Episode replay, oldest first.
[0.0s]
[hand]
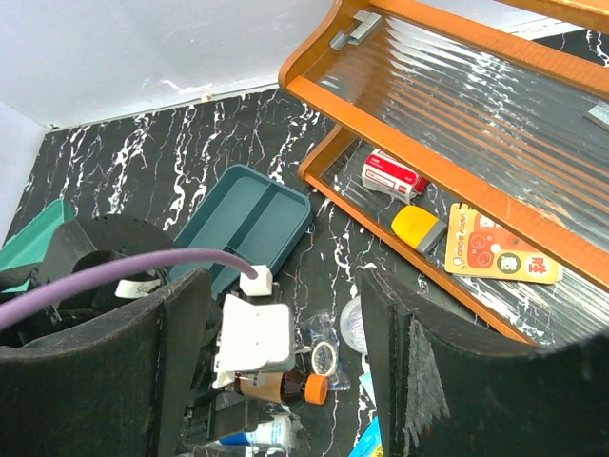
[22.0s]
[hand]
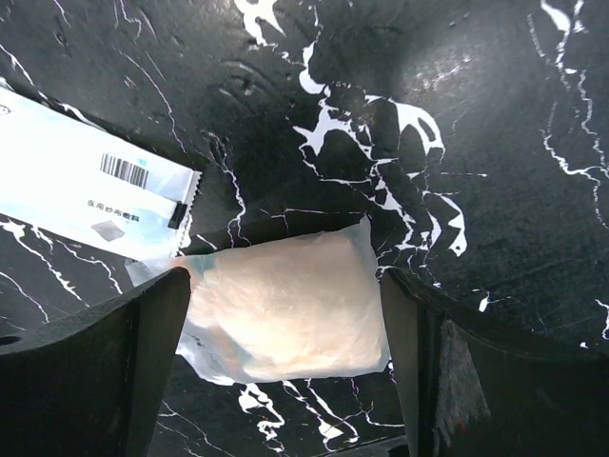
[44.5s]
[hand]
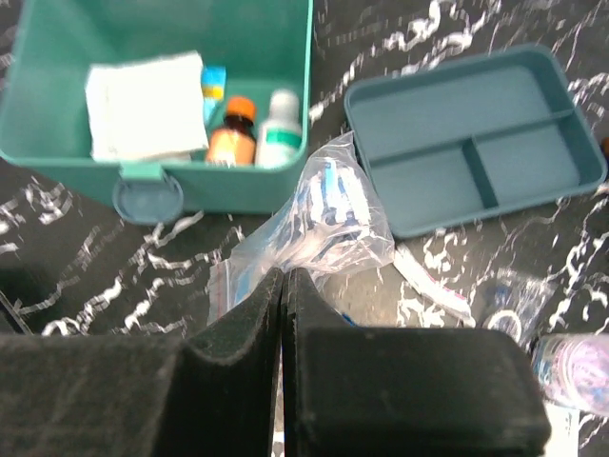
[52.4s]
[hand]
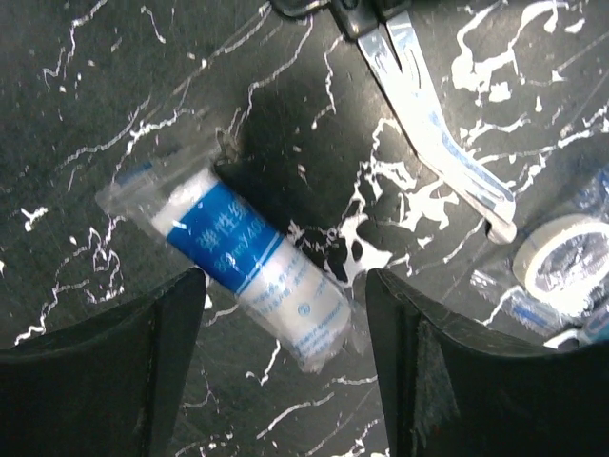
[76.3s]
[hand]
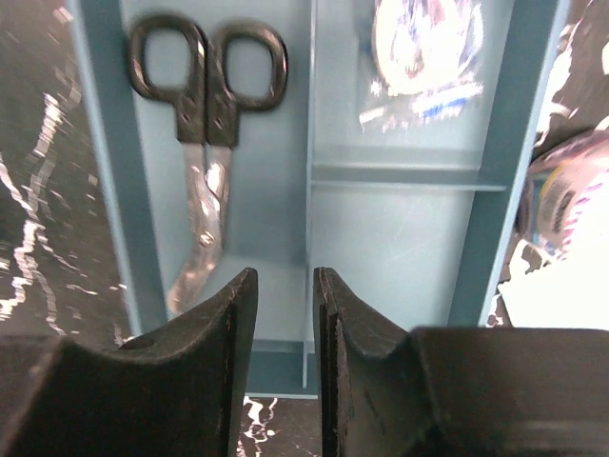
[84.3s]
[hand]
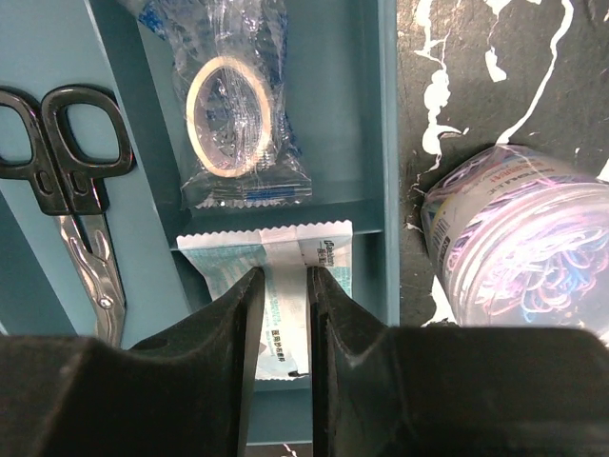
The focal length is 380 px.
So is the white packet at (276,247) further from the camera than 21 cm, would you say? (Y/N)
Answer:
N
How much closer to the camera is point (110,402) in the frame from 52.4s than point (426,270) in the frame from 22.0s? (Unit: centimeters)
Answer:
10.8 cm
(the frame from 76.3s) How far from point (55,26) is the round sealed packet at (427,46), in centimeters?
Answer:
Approximately 14.1 cm
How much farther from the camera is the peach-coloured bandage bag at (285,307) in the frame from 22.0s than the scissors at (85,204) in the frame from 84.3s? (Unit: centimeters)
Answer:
2.5 cm
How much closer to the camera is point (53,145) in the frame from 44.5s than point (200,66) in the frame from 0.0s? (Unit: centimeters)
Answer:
32.4 cm
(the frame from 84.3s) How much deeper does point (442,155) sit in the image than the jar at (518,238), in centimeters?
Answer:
Approximately 4.0 cm
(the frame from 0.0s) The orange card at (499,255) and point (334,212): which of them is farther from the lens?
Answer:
Point (334,212)
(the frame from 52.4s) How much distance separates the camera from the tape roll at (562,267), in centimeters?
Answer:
Approximately 14.7 cm
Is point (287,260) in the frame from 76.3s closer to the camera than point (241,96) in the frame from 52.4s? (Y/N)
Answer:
N
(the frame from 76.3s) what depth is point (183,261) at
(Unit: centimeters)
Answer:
Approximately 18.3 cm
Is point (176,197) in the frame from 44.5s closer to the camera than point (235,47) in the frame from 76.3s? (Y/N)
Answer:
N
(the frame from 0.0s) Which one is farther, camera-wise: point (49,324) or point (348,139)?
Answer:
Point (348,139)
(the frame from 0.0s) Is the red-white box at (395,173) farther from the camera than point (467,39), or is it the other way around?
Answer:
The red-white box at (395,173)
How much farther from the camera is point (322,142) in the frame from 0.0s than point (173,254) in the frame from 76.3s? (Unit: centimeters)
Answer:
30.3 cm
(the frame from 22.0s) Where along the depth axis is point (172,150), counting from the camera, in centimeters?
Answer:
Approximately 15.4 cm
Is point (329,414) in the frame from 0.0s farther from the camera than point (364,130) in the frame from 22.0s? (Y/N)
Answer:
Y
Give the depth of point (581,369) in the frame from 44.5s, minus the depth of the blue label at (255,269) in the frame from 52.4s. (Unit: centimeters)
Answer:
14.7 cm
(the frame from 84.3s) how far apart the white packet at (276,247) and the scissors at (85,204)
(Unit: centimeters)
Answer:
Approximately 7.8 cm
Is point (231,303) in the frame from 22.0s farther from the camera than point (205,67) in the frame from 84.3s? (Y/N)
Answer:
Y
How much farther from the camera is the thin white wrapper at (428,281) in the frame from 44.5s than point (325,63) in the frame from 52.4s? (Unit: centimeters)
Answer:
20.5 cm
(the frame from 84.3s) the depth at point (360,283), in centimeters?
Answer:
Approximately 16.1 cm
